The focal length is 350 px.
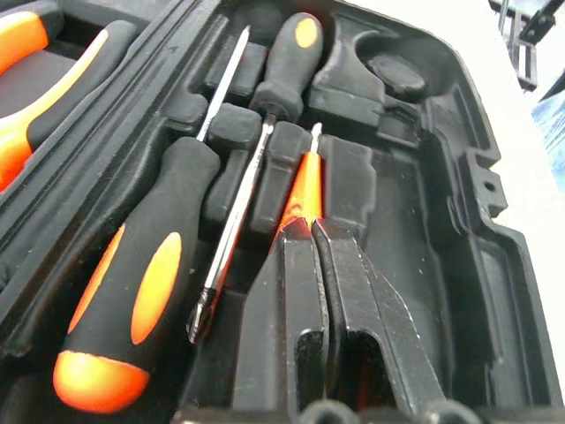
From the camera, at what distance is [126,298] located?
8.6 centimetres

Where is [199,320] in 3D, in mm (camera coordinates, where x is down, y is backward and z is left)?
(28, -92, 22)

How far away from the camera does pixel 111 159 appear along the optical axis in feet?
0.348

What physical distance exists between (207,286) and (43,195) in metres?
0.051

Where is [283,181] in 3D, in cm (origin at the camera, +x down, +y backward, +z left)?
(-1.1, -12.6, 0.0)

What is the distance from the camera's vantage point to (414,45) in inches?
8.21

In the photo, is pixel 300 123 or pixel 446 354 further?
pixel 300 123

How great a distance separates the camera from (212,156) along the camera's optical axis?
0.404 feet

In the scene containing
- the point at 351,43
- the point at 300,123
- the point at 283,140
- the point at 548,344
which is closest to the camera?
the point at 548,344

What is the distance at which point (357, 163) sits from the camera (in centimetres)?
13.4

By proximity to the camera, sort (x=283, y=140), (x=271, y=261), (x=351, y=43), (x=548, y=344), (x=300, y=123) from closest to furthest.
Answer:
1. (x=271, y=261)
2. (x=548, y=344)
3. (x=283, y=140)
4. (x=300, y=123)
5. (x=351, y=43)

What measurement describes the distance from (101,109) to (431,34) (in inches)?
7.51

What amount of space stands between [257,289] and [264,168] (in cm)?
7.0

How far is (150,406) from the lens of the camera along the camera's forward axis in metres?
0.086

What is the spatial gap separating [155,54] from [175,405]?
12.7 centimetres

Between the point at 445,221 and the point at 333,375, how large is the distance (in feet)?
0.320

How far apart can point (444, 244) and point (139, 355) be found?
0.113 m

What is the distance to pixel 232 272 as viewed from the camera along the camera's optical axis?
113 millimetres

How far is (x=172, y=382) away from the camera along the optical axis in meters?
0.090

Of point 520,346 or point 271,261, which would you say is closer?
point 271,261

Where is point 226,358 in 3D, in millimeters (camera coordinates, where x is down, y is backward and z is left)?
(39, -92, 15)

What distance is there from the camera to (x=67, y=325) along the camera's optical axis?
8.7 centimetres

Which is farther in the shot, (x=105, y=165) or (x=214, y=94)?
(x=214, y=94)
